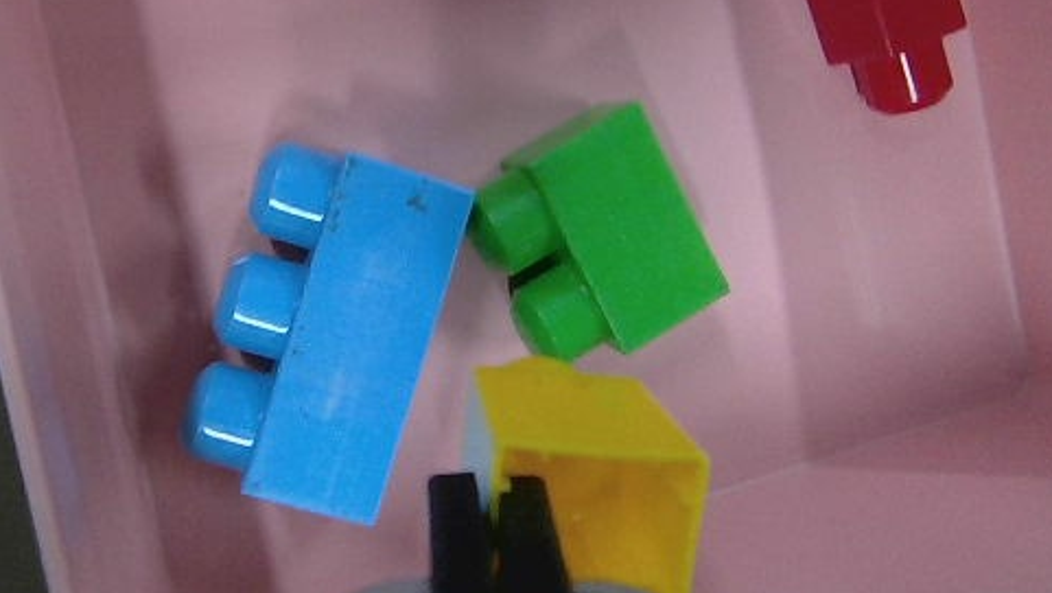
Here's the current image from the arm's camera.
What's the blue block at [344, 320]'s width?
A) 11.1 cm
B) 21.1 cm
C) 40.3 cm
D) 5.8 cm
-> D
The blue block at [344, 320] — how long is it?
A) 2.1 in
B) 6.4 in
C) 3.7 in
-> C
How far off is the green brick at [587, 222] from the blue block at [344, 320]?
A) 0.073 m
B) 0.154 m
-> A
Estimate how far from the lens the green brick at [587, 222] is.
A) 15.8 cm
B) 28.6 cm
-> B
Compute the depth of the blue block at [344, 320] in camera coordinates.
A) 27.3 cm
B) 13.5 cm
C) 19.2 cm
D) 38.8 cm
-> A
